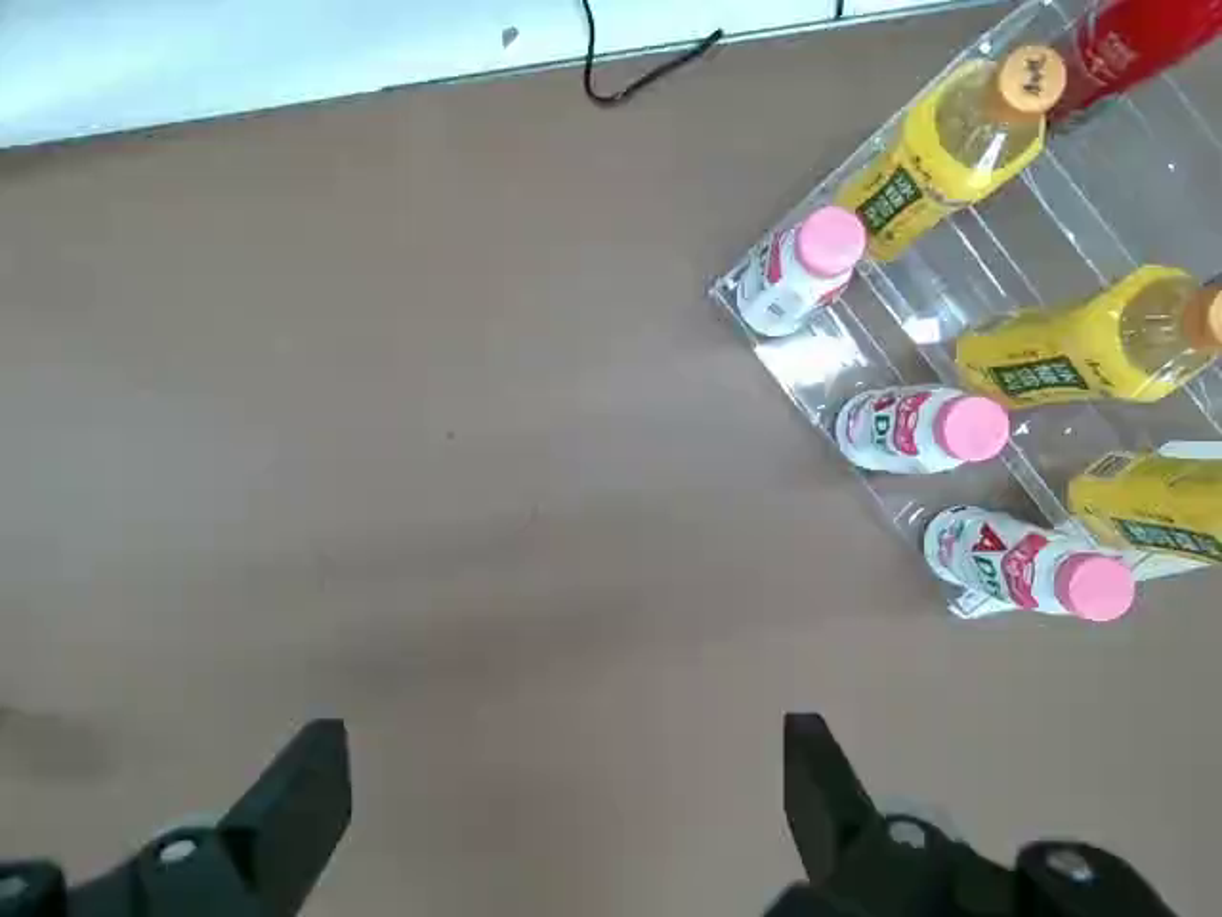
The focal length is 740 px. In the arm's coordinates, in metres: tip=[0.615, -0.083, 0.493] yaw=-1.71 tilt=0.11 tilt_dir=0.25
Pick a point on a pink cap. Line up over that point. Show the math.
Pink cap: at (1093, 583)
Where the gripper would land: (629, 515)
Offset right in the picture ≈ 0.277 m
Offset up in the picture ≈ -0.024 m
Picture right, in the arm's axes = (cos(yaw), sin(yaw)) = (cos(-1.71), sin(-1.71)) = (-0.139, -0.990)
Picture up, in the arm's axes = (-sin(yaw), cos(yaw)) = (0.990, -0.139)
Move = offset right × picture right + offset up × picture up = 0.277 × (-0.139, -0.990) + (-0.024) × (0.990, -0.139) = (-0.062, -0.271) m
Goal = tip + move = (0.615, -0.083) + (-0.062, -0.271) = (0.553, -0.354) m
Length of the move = √((-0.062)² + (-0.271)²) = 0.278 m
Lined up before the move (within 0.02 m)? 0.278 ≥ 0.02, so no
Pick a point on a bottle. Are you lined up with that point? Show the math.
Bottle: at (913, 428)
Where the gripper would land: (629, 515)
Offset right in the picture ≈ 0.184 m
Offset up in the picture ≈ 0.068 m
Picture right, in the arm's axes = (cos(yaw), sin(yaw)) = (cos(-1.71), sin(-1.71)) = (-0.139, -0.990)
Picture up, in the arm's axes = (-sin(yaw), cos(yaw)) = (0.990, -0.139)
Move = offset right × picture right + offset up × picture up = 0.184 × (-0.139, -0.990) + 0.068 × (0.990, -0.139) = (0.042, -0.192) m
Goal = tip + move = (0.615, -0.083) + (0.042, -0.192) = (0.657, -0.275) m
Length of the move = √(0.042² + (-0.192)²) = 0.197 m
Lined up (within 0.02 m)? 0.197 ≥ 0.02, so no
